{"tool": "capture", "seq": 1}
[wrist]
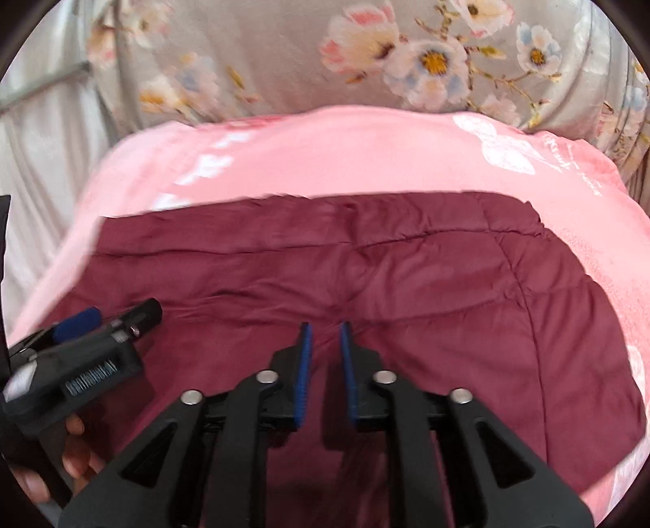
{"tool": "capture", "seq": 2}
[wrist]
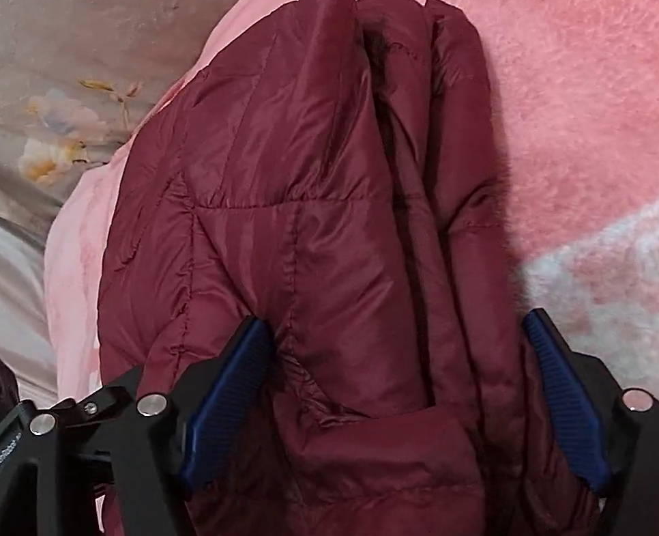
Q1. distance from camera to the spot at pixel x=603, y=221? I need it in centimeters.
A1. 10.4

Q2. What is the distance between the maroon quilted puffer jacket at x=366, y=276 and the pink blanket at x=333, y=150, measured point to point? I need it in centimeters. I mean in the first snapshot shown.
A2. 31.5

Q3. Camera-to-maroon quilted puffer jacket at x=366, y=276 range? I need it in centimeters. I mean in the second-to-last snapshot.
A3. 15.8

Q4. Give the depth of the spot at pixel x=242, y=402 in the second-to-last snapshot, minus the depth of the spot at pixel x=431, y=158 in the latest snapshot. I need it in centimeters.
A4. -6.7

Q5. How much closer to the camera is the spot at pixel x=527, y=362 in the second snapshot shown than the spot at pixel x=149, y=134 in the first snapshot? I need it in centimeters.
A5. 40.6

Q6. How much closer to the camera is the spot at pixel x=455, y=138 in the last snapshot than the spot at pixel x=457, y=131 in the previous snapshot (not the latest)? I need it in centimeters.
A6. 30.5

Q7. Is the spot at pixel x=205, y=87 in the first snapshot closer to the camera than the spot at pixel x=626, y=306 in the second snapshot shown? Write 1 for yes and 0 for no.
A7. 0

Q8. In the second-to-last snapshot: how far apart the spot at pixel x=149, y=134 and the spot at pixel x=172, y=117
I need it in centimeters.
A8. 9.1

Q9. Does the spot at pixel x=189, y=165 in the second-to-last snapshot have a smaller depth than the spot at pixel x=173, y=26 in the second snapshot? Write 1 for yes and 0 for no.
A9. 1

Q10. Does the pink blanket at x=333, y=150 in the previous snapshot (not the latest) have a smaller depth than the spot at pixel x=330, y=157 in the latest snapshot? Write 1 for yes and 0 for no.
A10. 0

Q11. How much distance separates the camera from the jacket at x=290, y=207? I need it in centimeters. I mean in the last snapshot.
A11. 11.7

